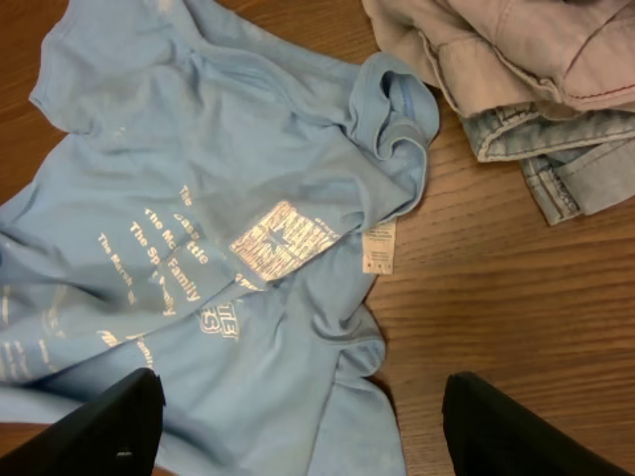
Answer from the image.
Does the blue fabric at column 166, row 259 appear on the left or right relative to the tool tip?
Left
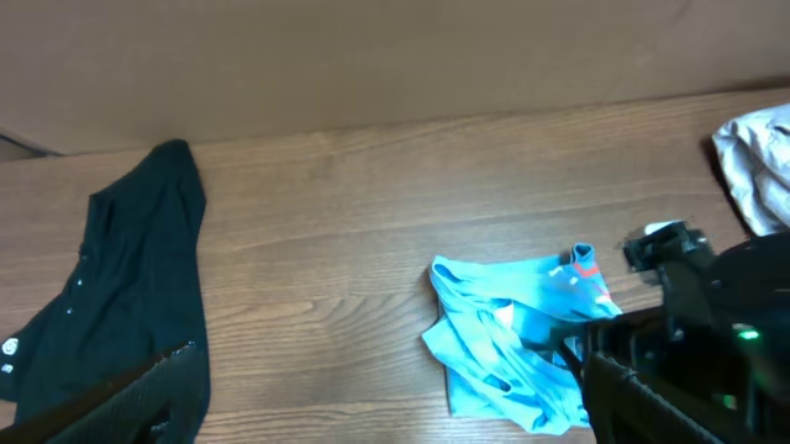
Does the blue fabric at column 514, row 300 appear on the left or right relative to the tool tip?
Right
